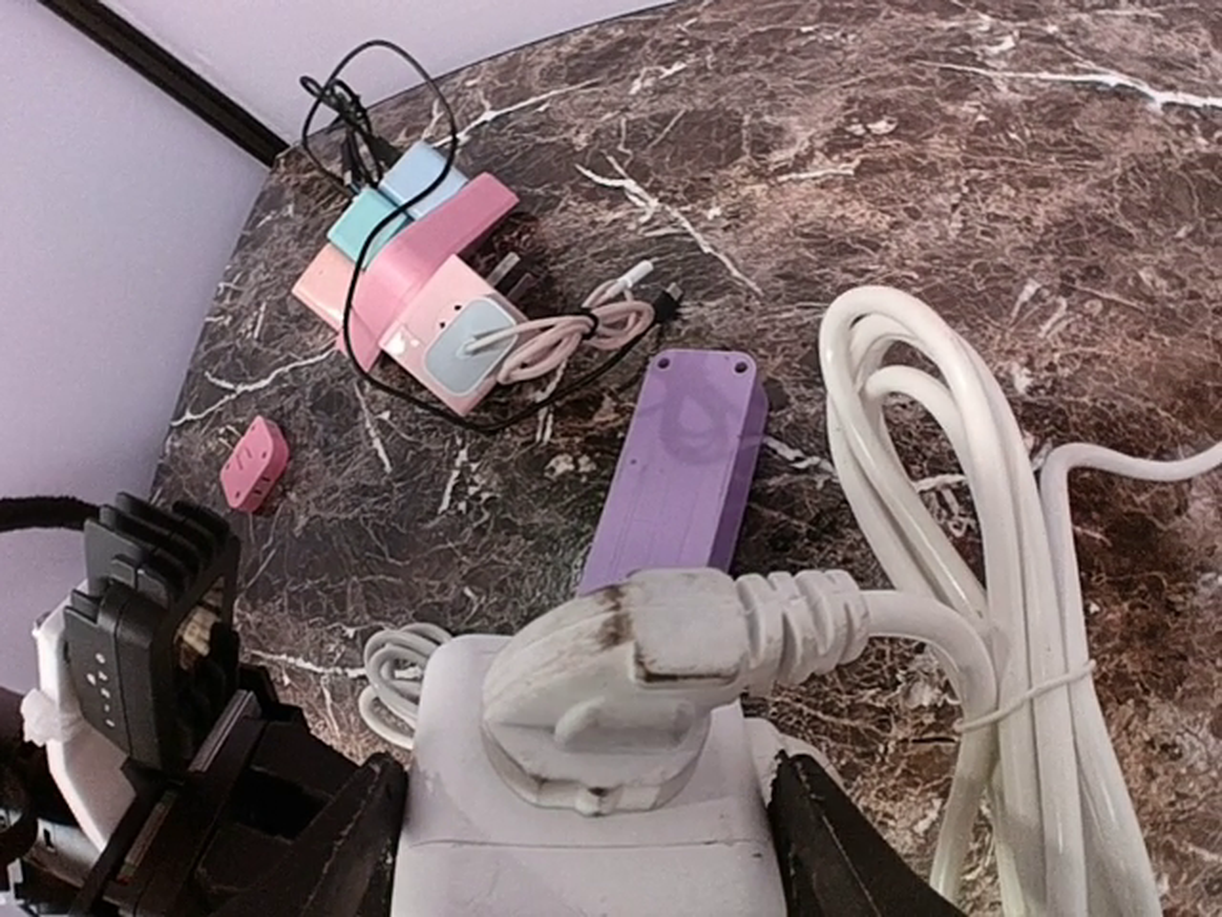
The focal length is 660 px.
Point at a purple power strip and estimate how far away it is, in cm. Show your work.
Position in the image: (676, 501)
Endpoints: (618, 460), (746, 500)
Size in the image = √((746 − 618)² + (500 − 460)²) = 134 px
Actual size ≈ 5.5 cm
Distance from the camera = focal length × actual size / size in the image = 660 × 5.5 / 134 = 27.1 cm
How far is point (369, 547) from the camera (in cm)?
38.1
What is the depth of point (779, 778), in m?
0.089
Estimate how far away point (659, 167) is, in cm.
36.6
